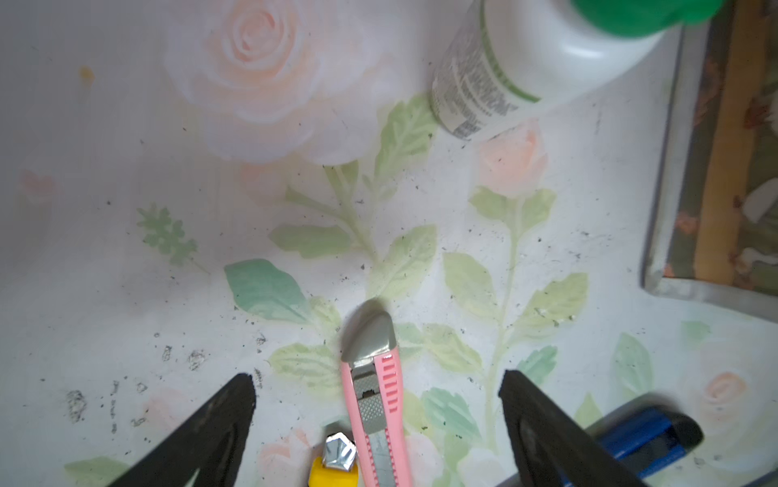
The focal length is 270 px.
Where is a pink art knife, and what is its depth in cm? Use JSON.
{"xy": [381, 406], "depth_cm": 15.4}
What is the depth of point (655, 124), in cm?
16.5
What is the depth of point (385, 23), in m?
0.146
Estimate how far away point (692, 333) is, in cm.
18.3
